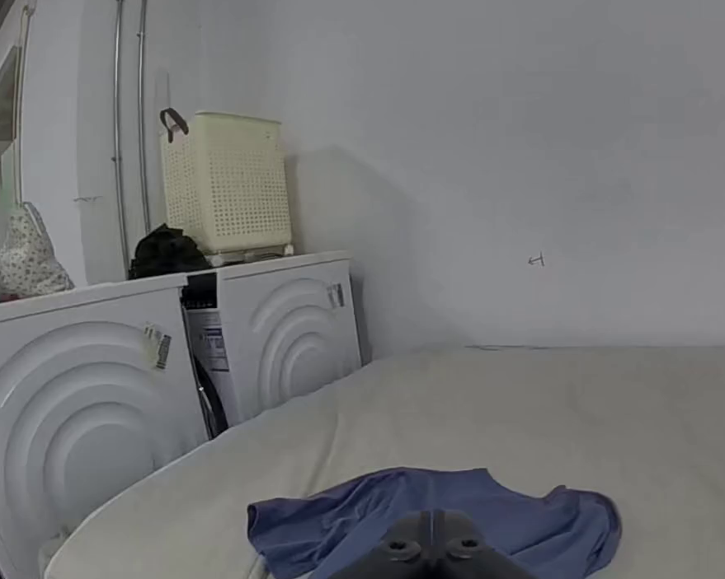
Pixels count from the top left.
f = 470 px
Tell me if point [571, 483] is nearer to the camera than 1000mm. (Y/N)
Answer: Y
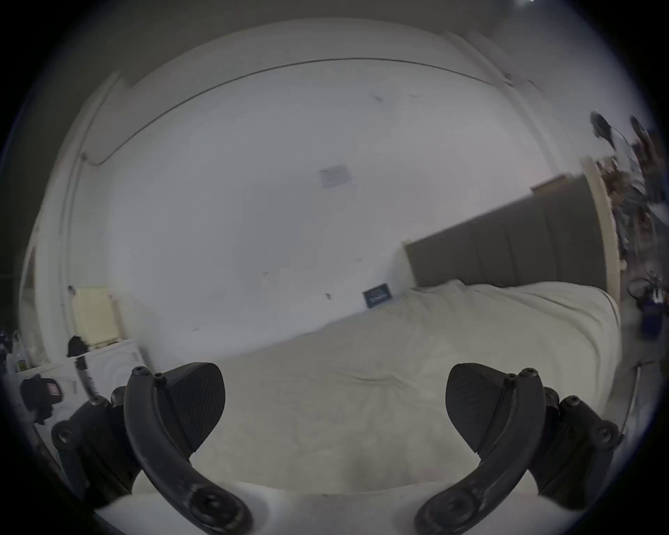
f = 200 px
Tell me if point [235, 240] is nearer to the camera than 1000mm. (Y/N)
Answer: N
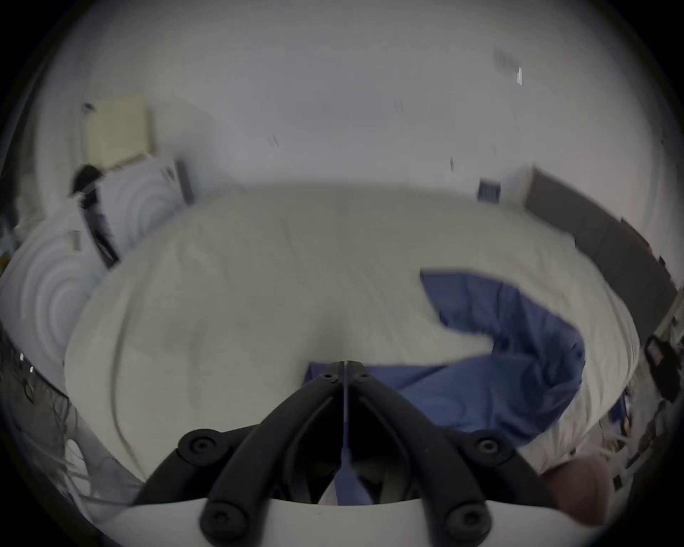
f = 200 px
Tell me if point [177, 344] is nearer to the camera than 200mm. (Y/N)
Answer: N
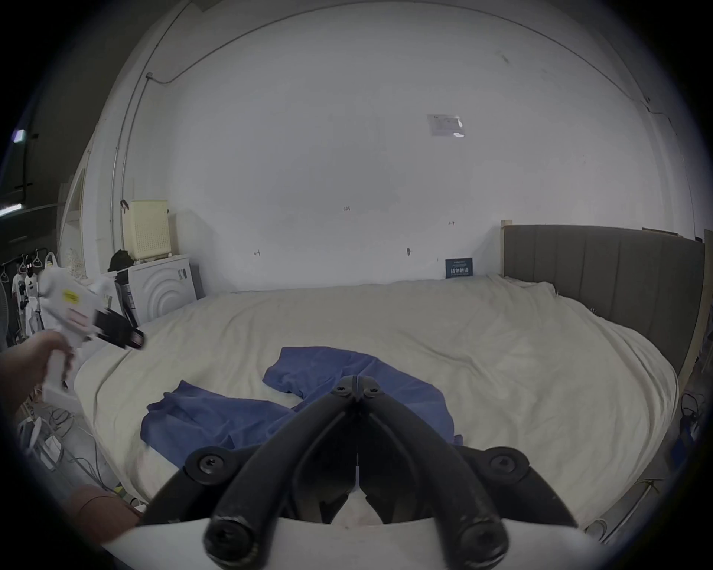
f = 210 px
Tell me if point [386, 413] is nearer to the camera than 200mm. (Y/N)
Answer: Y
